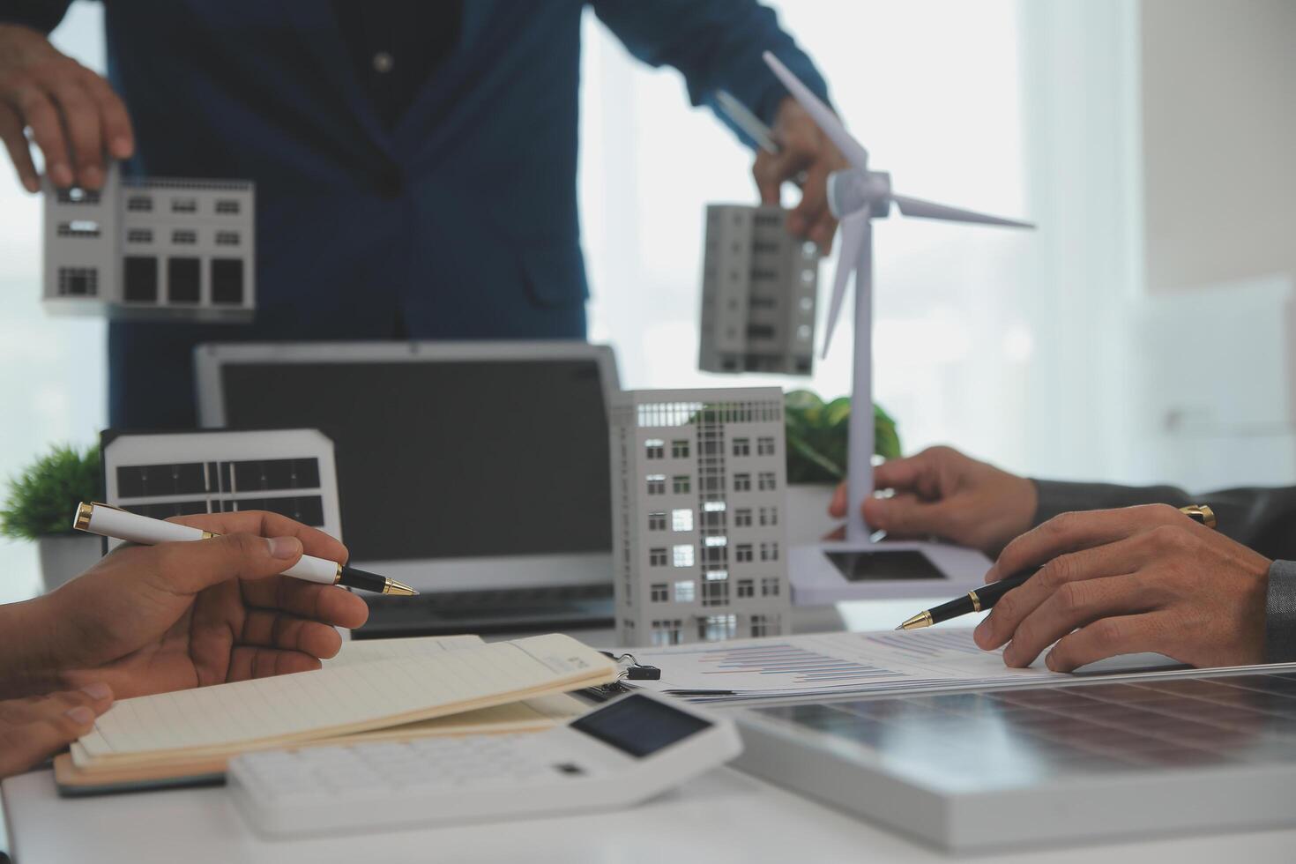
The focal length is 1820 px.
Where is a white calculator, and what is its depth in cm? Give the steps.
Position in the image: (485, 773)
Edges: (236, 800), (738, 739)
Span in the image = sqrt((738 - 236)**2 + (800 - 739)**2) = 506 px
Real span ~ 17.3 cm
Depth = focal length * real span / span in the image = 1820 * 17.3 / 506 = 62.2 cm
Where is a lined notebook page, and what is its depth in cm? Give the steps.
Position in the image: (342, 700)
Edges: (82, 739), (611, 661)
Span in the image = sqrt((611 - 82)**2 + (739 - 661)**2) = 535 px
Real span ~ 20.6 cm
Depth = focal length * real span / span in the image = 1820 * 20.6 / 535 = 70.1 cm
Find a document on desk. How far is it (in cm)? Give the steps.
Position in the image: (836, 663)
Edges: (634, 683), (1143, 659)
Span in the image = sqrt((1143 - 634)**2 + (683 - 659)**2) = 510 px
Real span ~ 22.6 cm
Depth = focal length * real span / span in the image = 1820 * 22.6 / 510 = 80.7 cm
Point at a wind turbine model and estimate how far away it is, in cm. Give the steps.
Position in the image: (858, 258)
Edges: (769, 52), (882, 596)
Span in the image = sqrt((882 - 769)**2 + (596 - 52)**2) = 556 px
Real span ~ 33.4 cm
Depth = focal length * real span / span in the image = 1820 * 33.4 / 556 = 109.3 cm
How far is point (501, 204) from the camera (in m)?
1.433
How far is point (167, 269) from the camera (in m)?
1.136
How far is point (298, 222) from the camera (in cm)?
133.8
